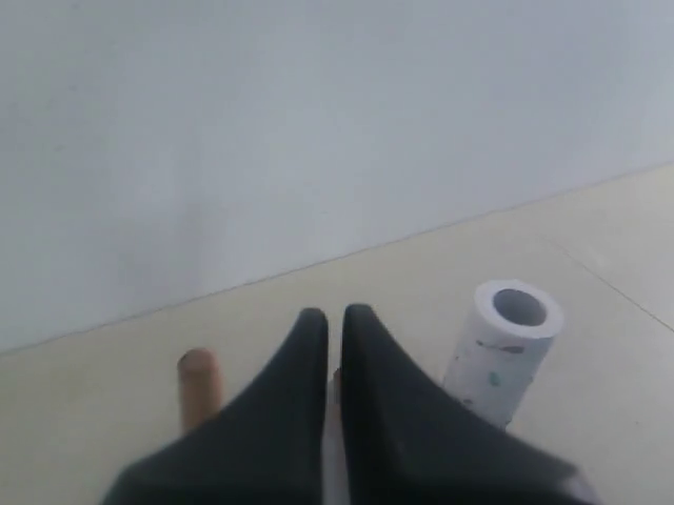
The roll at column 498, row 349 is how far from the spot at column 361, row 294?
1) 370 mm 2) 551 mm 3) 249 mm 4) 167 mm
1)
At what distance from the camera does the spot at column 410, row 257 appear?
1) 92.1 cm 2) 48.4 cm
1)
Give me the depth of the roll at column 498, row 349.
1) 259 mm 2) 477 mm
2)
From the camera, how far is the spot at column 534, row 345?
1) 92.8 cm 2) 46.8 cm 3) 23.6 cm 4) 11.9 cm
2)
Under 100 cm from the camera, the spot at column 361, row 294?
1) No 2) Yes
2)
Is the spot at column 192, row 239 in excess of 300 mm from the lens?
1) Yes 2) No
1)
